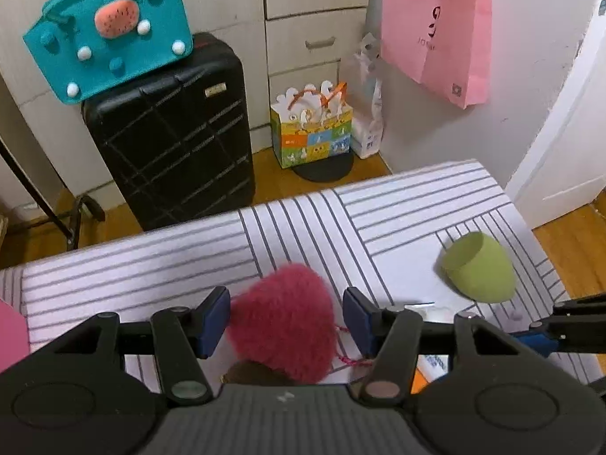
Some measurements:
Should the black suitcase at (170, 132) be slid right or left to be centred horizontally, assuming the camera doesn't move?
right
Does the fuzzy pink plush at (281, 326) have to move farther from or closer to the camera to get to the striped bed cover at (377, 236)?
farther
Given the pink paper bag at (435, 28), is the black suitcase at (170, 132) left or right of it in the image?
left
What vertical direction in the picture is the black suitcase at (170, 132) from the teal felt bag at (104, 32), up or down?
down
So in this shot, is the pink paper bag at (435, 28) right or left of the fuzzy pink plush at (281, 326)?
right
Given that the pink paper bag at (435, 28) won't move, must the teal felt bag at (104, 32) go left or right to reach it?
right
